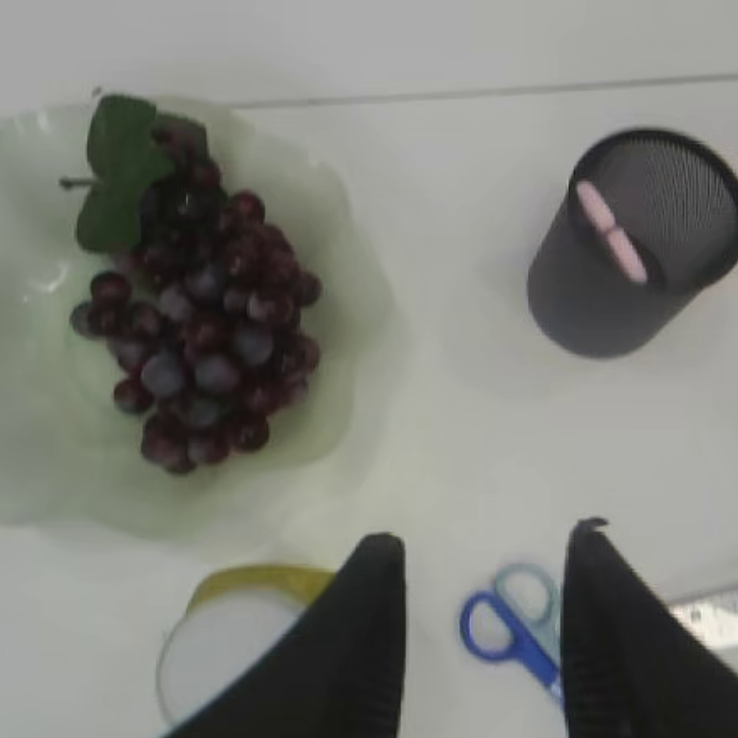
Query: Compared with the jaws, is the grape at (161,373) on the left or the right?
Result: left
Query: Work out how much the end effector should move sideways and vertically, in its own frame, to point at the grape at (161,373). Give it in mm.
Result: 132 mm to the left and 50 mm down
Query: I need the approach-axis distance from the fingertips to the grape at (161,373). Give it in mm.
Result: 221 mm
